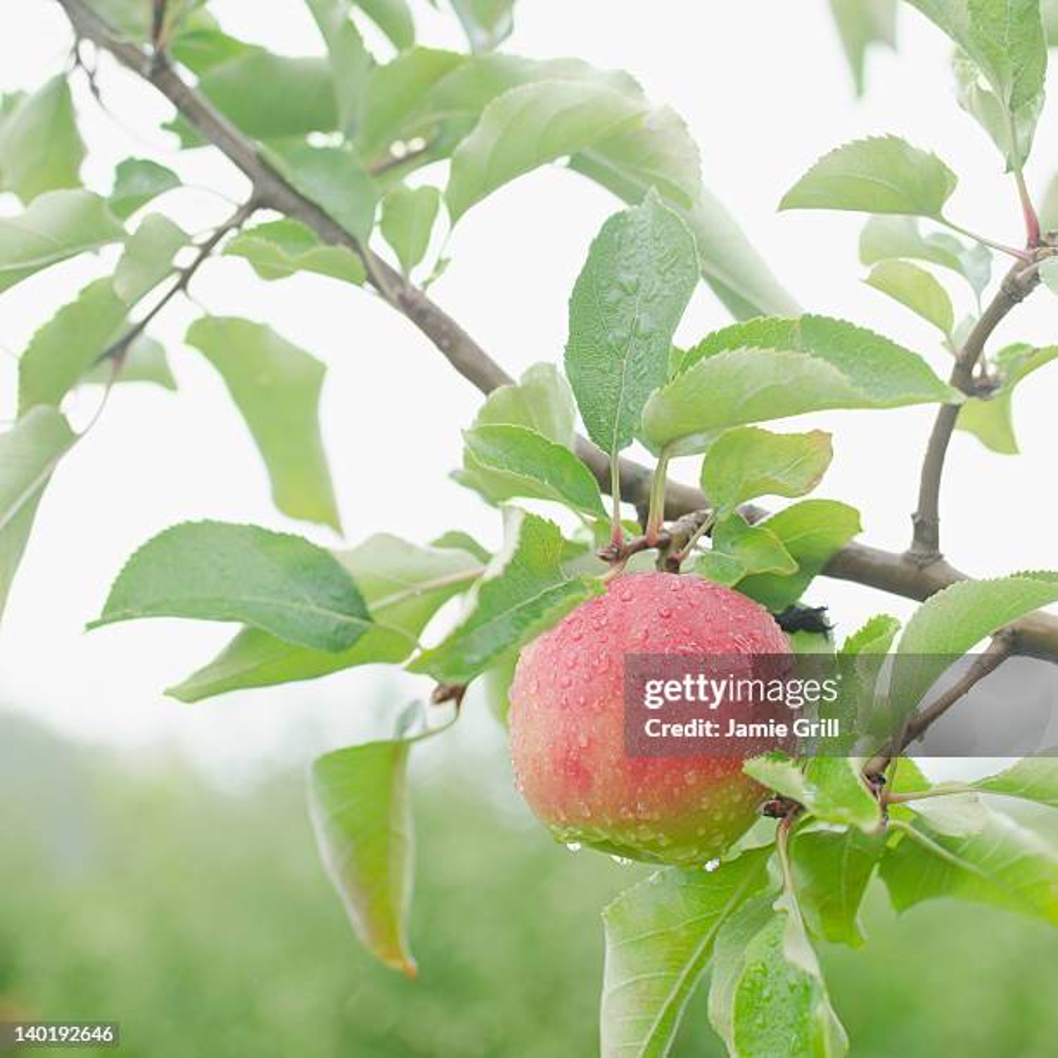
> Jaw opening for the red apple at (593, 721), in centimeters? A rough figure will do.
~7 cm.
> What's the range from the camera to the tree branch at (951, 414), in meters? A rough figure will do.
~0.58 m.
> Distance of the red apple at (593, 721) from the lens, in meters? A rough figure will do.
~0.52 m.
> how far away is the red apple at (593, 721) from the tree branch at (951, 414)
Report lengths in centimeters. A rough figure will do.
~14 cm.
